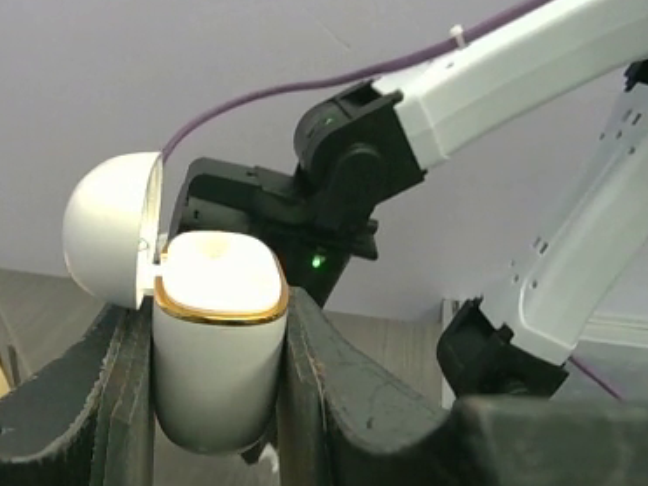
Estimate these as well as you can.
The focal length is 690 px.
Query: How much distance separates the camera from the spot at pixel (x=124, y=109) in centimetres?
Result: Around 82.4 centimeters
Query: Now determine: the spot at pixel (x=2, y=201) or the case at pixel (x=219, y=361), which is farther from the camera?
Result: The spot at pixel (x=2, y=201)
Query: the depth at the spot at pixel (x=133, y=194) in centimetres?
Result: Around 10.6 centimeters
